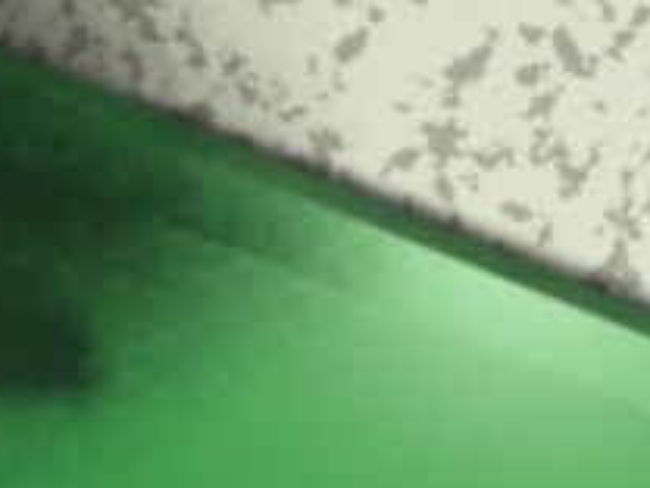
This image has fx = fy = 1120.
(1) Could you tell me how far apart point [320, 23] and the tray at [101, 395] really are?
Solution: The distance separating point [320, 23] and the tray at [101, 395] is roughly 5.1 cm.
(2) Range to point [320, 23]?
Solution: In this image, the depth of point [320, 23] is roughly 12.7 cm.
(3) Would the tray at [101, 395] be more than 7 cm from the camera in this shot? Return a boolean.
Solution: true
